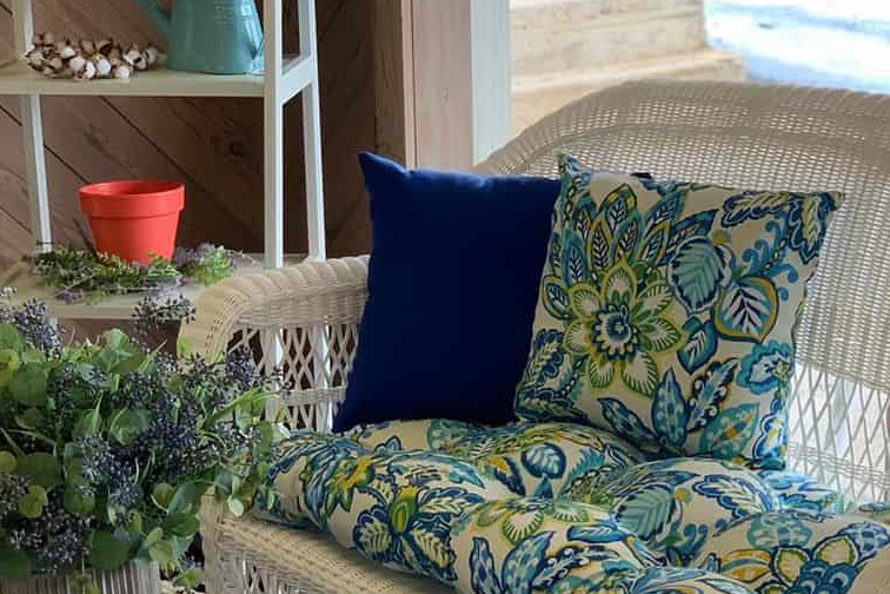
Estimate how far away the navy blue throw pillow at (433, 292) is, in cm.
233.0
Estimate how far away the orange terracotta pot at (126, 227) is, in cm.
308.4
